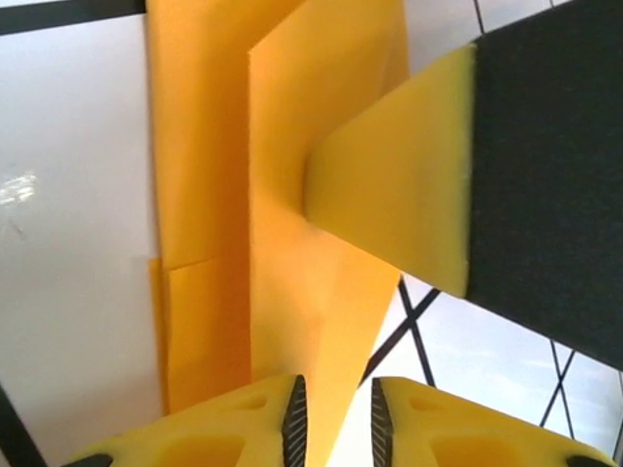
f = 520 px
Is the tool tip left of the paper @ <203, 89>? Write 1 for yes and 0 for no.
0

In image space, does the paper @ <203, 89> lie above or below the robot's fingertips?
Above

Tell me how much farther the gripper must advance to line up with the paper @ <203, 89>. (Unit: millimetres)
Approx. 35 millimetres

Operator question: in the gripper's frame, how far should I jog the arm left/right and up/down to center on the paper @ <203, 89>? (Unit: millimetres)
Left by 27 millimetres, then up by 48 millimetres

